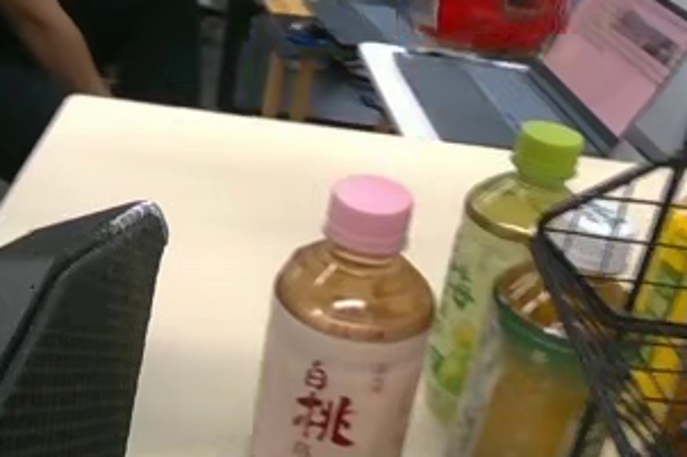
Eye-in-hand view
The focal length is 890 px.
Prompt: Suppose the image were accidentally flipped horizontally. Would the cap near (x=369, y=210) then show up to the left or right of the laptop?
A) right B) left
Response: A

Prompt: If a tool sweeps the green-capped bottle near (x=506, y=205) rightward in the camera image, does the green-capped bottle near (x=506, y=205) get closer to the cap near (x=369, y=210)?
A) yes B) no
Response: B

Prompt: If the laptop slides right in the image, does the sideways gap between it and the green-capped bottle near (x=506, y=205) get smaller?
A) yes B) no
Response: B

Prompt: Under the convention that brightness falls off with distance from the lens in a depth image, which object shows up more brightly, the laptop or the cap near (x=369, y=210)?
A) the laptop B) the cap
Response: B

